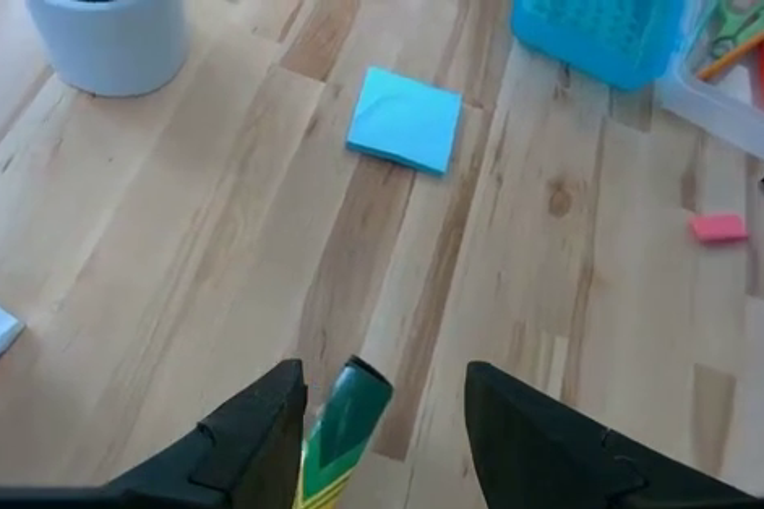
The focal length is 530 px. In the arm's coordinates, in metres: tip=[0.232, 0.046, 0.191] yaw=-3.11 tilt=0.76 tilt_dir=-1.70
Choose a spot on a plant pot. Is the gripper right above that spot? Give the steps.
Plant pot: pixel (117, 39)
Going straight down, the gripper lands at: (321, 458)
Offset right in the image ≈ -0.133 m
Offset up in the image ≈ 0.250 m
Image right, in the arm's axes = (cos(yaw), sin(yaw)) = (cos(-3.11), sin(-3.11)) = (-1.000, -0.032)
Image up, in the arm's axes = (-sin(yaw), cos(yaw)) = (0.032, -1.000)
Move = offset right × image right + offset up × image up = -0.133 × (-1.000, -0.032) + 0.250 × (0.032, -1.000) = (0.141, -0.246) m
Goal = tip + move = (0.232, 0.046) + (0.141, -0.246) = (0.373, -0.200) m
Distance to move = √(0.141² + (-0.246)²) = 0.284 m
Lined up (within 0.02 m)? 0.284 ≥ 0.02, so no
